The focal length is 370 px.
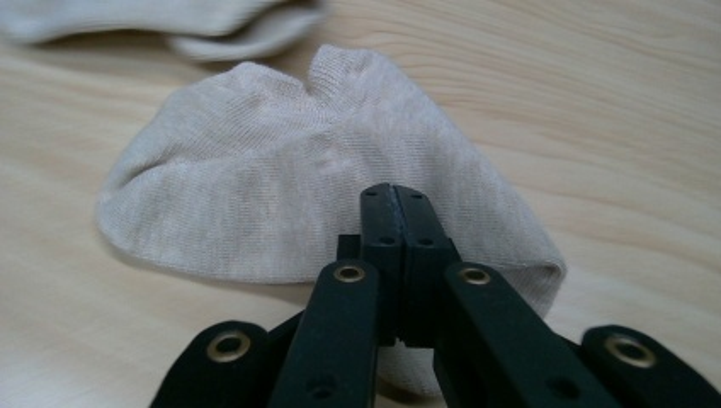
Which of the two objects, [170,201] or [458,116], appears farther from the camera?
[458,116]

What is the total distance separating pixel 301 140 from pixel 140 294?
0.201 ft

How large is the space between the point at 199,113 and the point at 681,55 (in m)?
0.218

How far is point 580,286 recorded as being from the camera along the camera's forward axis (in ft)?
0.387

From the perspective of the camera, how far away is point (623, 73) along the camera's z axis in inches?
6.54

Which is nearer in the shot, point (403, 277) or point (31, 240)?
point (403, 277)

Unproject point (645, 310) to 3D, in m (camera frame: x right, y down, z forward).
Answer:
(0.091, 0.034, 0.117)

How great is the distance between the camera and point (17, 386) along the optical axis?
0.088 metres

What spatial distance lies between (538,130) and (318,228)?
100 mm

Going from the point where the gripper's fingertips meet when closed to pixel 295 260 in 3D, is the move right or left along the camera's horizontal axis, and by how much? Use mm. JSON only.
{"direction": "left", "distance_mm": 25}

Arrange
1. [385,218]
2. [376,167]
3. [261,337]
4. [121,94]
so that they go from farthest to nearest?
[121,94], [376,167], [385,218], [261,337]

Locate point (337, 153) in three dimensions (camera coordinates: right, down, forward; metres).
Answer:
(-0.007, -0.015, 0.109)

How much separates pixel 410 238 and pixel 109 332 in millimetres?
81

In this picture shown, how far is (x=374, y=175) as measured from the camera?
0.106m

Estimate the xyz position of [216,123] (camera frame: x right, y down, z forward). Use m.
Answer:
(-0.041, -0.023, 0.106)

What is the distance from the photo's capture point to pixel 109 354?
0.093 meters

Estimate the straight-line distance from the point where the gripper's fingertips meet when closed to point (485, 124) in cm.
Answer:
6.2

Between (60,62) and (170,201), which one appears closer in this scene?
(170,201)

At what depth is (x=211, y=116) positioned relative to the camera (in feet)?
0.350

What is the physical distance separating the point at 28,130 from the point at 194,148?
0.062 meters

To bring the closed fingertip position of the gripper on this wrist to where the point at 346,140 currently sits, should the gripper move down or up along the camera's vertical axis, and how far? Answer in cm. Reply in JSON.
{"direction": "up", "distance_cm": 2.6}

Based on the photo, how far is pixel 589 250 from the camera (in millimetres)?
124

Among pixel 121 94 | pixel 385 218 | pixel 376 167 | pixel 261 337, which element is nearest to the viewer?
pixel 261 337

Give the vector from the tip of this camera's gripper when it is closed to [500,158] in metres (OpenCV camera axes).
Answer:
(0.043, -0.023, 0.023)

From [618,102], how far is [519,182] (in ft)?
0.227

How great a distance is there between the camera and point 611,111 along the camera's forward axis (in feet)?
0.507

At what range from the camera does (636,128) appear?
0.499 ft
